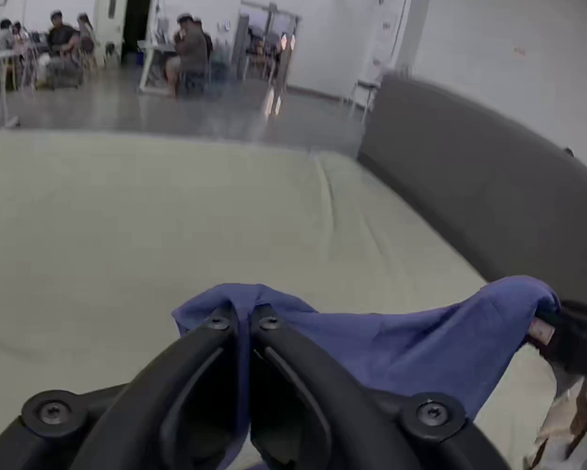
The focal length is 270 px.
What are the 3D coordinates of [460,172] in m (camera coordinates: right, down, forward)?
(0.649, -0.203, 0.893)

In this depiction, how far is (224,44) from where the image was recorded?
512.9 cm

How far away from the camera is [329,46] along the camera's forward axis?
624.5cm

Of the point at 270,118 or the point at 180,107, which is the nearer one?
the point at 180,107

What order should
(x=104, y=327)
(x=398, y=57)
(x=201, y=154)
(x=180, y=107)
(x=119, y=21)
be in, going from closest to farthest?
(x=104, y=327), (x=201, y=154), (x=180, y=107), (x=119, y=21), (x=398, y=57)

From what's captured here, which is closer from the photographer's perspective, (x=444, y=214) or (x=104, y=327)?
(x=104, y=327)

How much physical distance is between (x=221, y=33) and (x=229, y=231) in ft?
21.752

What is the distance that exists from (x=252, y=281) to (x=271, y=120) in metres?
3.597

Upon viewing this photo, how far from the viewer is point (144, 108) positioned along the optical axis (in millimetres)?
2672

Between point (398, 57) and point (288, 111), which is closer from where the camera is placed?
point (288, 111)

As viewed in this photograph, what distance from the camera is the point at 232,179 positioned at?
2.823 feet

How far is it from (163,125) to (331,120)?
3490 mm

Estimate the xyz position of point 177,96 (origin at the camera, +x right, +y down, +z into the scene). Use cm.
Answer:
(-177.1, -214.1, 345.4)

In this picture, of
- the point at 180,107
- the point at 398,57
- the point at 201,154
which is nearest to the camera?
the point at 201,154

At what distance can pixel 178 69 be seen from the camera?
2.972 meters

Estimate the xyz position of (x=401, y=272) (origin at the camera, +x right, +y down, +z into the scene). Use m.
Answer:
(0.308, 0.112, 0.732)

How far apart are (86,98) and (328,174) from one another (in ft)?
11.640

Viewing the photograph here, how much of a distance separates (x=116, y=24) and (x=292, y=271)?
6876 millimetres

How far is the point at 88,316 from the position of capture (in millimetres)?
351

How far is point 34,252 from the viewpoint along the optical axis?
1.218 feet

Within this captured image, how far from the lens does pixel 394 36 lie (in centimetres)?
577.1

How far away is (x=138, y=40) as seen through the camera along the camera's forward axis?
13.894ft

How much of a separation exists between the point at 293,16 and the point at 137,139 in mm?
6902
